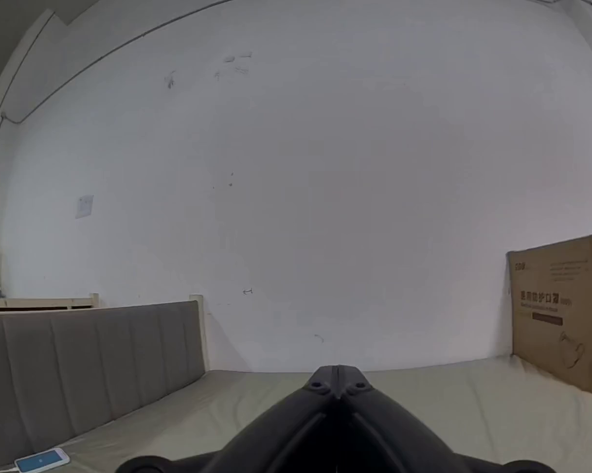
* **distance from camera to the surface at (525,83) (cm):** 112
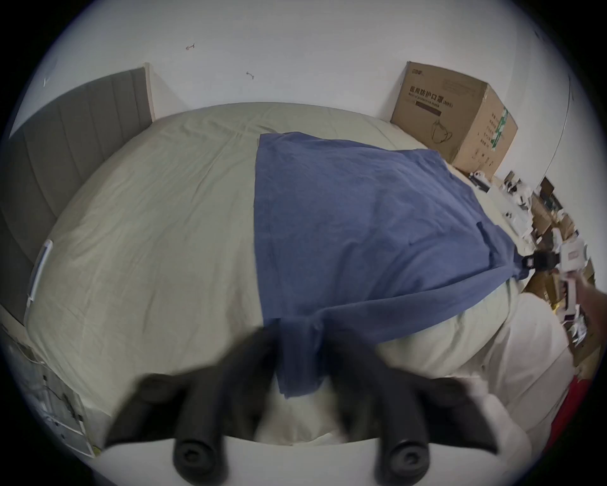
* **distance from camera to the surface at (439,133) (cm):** 63
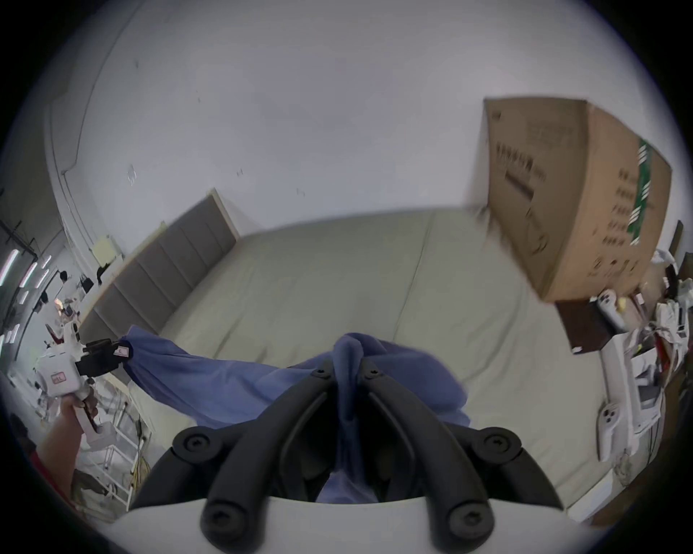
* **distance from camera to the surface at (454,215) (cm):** 79
